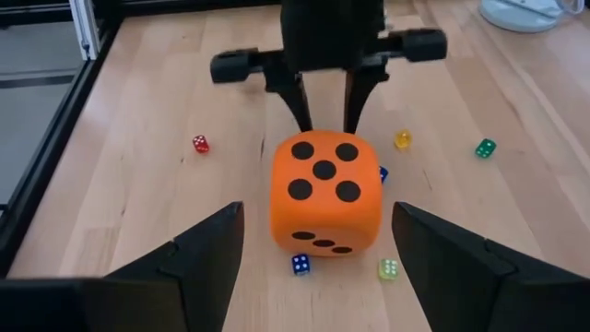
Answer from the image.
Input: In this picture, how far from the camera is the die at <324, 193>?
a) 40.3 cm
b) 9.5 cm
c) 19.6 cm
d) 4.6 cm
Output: c) 19.6 cm
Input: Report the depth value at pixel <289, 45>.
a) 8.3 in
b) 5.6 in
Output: a) 8.3 in
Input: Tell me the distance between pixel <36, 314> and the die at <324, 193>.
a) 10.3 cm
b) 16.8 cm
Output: b) 16.8 cm
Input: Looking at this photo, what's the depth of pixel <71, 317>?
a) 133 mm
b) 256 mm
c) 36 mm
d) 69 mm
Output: c) 36 mm
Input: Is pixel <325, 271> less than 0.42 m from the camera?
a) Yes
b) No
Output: a) Yes
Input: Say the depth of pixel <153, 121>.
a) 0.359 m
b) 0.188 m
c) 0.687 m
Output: a) 0.359 m
